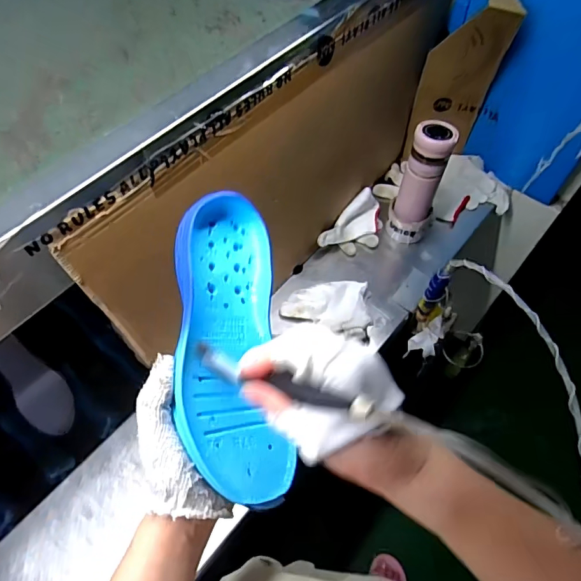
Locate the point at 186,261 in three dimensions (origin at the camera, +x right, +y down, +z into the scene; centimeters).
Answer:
(-8.6, -2.4, 36.8)

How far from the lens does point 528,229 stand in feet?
3.330

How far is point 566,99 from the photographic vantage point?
796 mm

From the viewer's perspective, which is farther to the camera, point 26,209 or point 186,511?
point 26,209

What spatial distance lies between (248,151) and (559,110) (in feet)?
2.075

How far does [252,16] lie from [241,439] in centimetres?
50.2

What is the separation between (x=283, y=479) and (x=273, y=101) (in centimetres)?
41.3

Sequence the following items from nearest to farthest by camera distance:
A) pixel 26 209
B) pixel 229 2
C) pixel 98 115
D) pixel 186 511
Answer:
1. pixel 186 511
2. pixel 26 209
3. pixel 98 115
4. pixel 229 2

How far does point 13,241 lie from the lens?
37.1cm

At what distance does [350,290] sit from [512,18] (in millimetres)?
495

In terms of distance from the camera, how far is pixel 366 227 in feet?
2.953

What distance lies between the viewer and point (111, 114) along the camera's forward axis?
0.453 metres

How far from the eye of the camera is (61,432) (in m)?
0.750

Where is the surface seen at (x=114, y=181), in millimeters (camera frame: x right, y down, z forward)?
(-167, -104, 420)

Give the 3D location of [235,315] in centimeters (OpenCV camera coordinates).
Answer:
(-4.8, 2.2, 38.9)

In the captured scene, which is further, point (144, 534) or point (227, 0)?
point (227, 0)

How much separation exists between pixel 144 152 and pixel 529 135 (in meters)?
0.796

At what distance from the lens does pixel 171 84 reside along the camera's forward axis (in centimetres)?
47.5

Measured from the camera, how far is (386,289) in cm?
84.8

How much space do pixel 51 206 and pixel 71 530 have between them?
0.493 m

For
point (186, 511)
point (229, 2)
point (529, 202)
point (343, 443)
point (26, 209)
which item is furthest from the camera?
point (529, 202)

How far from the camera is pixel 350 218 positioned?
0.891 metres

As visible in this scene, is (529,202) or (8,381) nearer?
(8,381)
